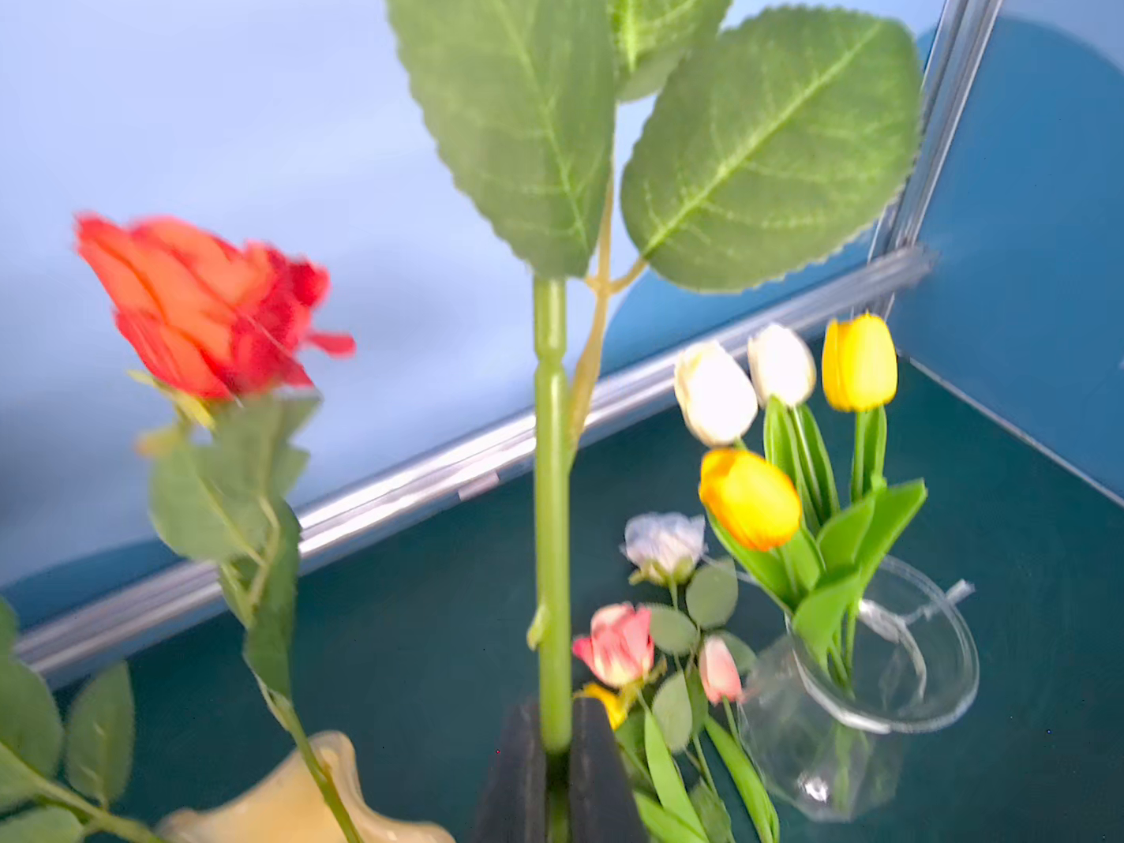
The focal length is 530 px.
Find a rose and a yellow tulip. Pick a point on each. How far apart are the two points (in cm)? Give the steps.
Rose: pixel (215, 305), depth ≈ 15.5 cm
Yellow tulip: pixel (747, 492), depth ≈ 20.5 cm
Offset across the image ≈ 18.2 cm
Depth offset = 20.5 - 15.5 = 5.0 cm
Distance = √(offset across the image² + depth offset²) = √(18.2² + 5.0²) = 18.9 cm
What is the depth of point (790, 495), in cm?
21.2
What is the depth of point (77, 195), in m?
0.312
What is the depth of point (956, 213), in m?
0.599
